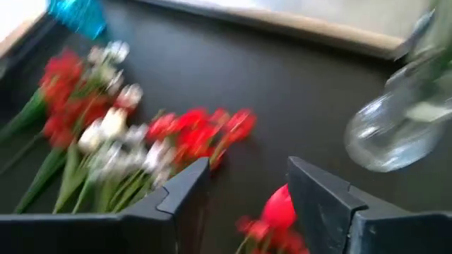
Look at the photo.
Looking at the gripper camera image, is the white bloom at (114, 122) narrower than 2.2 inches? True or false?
True
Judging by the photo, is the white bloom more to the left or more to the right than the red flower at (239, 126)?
left
